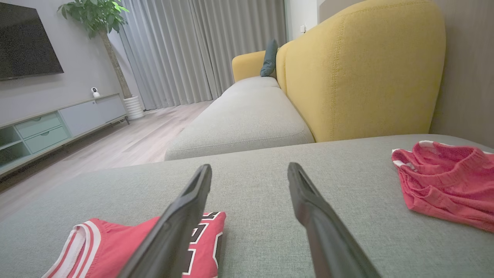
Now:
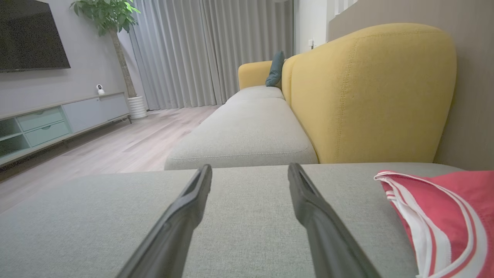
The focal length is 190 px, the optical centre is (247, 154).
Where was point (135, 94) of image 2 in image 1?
[130, 95]
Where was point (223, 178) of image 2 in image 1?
[222, 164]
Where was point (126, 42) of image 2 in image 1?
[117, 43]
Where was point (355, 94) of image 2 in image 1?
[346, 71]
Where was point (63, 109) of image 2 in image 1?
[60, 114]
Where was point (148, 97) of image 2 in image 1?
[143, 97]
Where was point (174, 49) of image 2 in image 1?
[166, 46]
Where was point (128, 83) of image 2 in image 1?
[122, 84]
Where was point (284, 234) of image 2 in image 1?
[281, 203]
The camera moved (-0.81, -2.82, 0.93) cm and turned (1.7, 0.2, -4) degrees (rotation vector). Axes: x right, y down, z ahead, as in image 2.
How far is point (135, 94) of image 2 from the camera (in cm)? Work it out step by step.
In image 1: (130, 95)
Lens distortion: small
Corrected for the turn = (130, 95) rotated by (-1.7, -0.2, 4) degrees = (134, 93)
Parallax in x = 134 - 135 = -1 px, too small to triangulate
Depth by eye ≈ 335.0 cm
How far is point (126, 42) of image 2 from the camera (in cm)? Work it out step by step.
In image 1: (117, 43)
Lens distortion: small
Corrected for the turn = (117, 43) rotated by (-1.7, -0.2, 4) degrees = (126, 42)
Parallax in x = 126 - 126 = 0 px, too small to triangulate
Depth by eye ≈ 351.8 cm
